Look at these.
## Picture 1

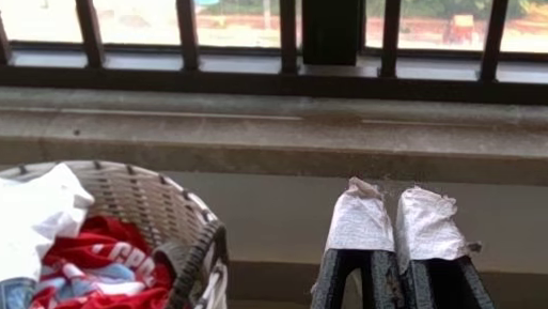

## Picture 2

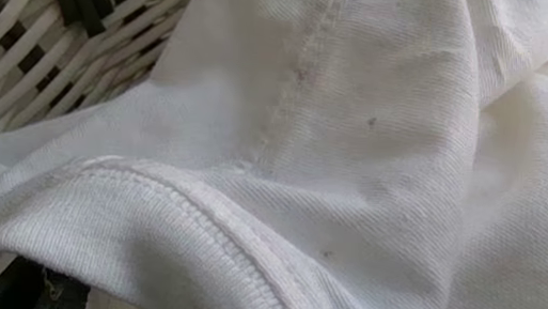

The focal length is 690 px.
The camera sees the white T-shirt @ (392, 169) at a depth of 0.128 metres.
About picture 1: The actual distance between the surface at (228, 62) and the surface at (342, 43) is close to 0.161 metres.
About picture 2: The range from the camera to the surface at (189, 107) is 0.157 metres.
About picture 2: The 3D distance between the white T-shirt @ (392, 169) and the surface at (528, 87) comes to 0.045 metres.
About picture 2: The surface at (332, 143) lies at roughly 0.135 metres from the camera.
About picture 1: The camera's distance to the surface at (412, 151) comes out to 0.925 metres.
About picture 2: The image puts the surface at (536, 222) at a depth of 0.132 metres.
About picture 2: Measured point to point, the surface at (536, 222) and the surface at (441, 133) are 0.027 metres apart.
